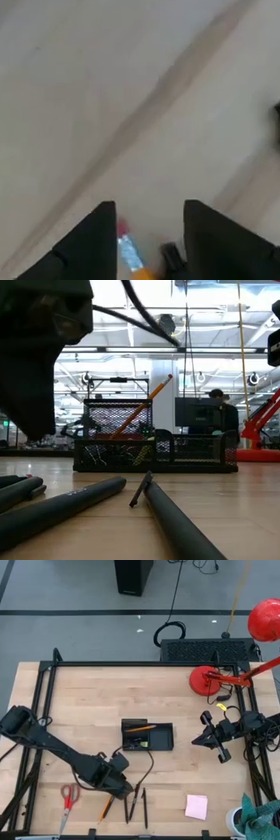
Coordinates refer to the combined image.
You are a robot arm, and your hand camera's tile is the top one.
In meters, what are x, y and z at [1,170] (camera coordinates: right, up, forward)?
(-0.052, -0.011, 0.137)

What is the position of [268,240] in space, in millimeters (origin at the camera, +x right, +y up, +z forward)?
(51, -40, 152)

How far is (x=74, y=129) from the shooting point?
0.463ft

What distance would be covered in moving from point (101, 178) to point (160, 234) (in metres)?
0.032

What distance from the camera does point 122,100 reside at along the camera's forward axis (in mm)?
144

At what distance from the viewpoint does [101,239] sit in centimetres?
7.9

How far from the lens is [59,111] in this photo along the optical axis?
14.0 centimetres

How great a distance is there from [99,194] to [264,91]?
77 millimetres

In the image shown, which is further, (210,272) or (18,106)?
(18,106)

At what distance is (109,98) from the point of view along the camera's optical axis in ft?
0.471

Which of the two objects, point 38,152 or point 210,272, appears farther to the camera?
point 38,152

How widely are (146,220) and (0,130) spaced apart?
0.215 feet

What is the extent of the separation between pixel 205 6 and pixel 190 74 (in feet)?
0.091

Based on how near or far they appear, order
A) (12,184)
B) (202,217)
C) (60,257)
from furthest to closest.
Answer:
(12,184) → (202,217) → (60,257)

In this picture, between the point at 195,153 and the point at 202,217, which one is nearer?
the point at 202,217

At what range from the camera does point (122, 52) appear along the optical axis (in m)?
0.145

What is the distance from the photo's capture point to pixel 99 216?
0.306 feet

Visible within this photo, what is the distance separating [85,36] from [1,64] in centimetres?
3.4

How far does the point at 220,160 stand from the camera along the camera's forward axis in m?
0.150

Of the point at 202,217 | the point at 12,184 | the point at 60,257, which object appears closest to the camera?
the point at 60,257

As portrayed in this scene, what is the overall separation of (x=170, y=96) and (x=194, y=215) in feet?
0.205

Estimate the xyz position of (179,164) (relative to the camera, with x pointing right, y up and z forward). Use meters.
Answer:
(0.015, -0.010, 0.147)

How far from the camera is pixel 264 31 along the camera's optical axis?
0.154 meters
